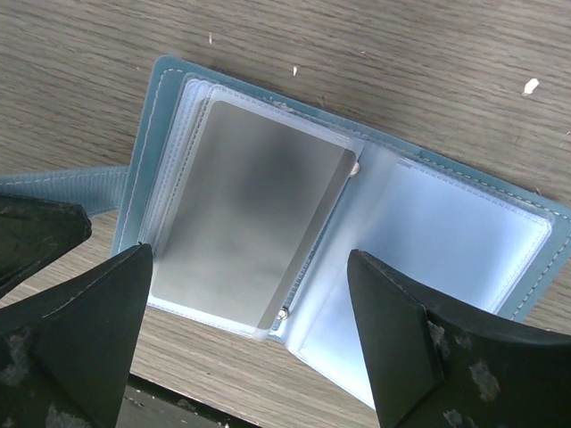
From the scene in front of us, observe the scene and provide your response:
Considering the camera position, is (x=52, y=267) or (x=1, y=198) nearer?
(x=1, y=198)

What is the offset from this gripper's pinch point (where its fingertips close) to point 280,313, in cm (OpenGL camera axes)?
(1.3, -2.5, -1.6)

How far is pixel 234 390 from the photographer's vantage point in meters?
0.197

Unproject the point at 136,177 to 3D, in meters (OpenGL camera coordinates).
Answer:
(-0.055, 0.013, -0.138)

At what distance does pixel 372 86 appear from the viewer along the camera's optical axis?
14.4cm

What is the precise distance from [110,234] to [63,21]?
93 millimetres

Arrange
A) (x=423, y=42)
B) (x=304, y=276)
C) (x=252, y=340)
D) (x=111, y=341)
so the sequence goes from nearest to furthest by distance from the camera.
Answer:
1. (x=111, y=341)
2. (x=423, y=42)
3. (x=304, y=276)
4. (x=252, y=340)

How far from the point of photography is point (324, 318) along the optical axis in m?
0.163

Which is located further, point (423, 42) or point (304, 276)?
point (304, 276)

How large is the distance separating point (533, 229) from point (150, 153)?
13.8 cm

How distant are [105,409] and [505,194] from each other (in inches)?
5.88

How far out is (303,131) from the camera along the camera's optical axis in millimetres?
132

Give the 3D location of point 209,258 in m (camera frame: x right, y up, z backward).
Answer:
(-0.030, -0.017, -0.150)

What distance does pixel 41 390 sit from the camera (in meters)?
0.071

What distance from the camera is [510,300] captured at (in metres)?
0.153

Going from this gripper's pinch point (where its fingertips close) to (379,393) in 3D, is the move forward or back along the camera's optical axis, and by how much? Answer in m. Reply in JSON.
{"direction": "back", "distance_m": 0.034}

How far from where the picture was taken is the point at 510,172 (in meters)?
0.147

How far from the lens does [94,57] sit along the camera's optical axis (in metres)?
0.153

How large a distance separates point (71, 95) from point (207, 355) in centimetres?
13.8

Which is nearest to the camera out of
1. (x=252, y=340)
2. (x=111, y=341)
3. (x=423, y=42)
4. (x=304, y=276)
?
(x=111, y=341)

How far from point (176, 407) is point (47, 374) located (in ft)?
0.504

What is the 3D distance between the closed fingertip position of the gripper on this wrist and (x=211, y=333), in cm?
6.1

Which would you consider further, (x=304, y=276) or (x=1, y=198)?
(x=304, y=276)

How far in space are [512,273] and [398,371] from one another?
0.239ft

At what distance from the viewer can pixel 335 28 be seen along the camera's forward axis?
13.9 cm

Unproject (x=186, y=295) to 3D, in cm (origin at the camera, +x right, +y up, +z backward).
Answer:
(-4.1, -3.4, -15.5)

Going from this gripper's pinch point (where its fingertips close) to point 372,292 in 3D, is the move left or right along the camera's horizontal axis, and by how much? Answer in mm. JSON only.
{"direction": "right", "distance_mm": 42}
